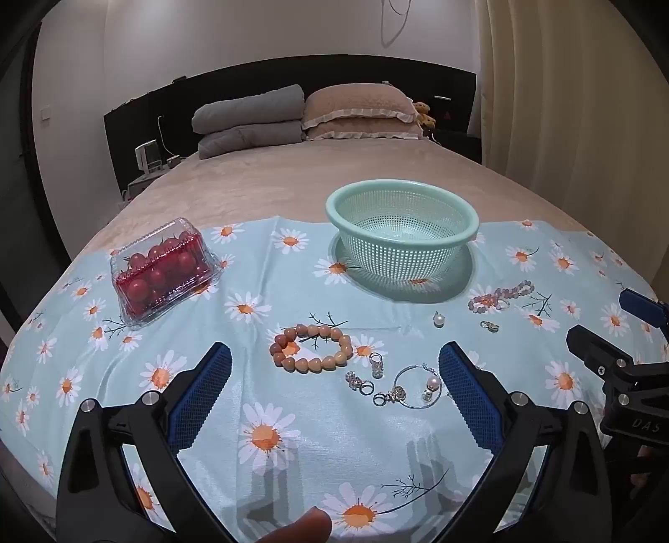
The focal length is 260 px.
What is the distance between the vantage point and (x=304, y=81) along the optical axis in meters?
1.360

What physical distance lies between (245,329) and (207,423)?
10.9 centimetres

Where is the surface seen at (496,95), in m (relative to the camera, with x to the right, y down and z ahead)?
(1.017, -1.111, 1.083)

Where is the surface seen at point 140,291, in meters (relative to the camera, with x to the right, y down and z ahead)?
(-0.253, 0.026, 0.268)

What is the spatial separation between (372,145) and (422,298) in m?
0.976

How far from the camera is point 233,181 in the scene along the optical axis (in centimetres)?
69.8

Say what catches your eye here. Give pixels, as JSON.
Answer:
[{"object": "tan bead bracelet", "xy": [312, 349]}]

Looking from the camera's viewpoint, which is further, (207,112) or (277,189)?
(207,112)

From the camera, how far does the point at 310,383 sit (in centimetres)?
21.1

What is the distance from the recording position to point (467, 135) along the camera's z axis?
59.07 inches

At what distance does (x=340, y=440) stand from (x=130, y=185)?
190.2cm

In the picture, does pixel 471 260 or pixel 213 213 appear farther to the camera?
pixel 213 213

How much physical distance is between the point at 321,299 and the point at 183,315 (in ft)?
0.574

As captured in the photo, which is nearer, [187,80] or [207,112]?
[207,112]

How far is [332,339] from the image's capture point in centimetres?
25.3

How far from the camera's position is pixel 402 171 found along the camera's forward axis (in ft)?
2.300

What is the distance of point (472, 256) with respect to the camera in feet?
1.148

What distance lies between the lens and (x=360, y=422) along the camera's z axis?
7.14 inches
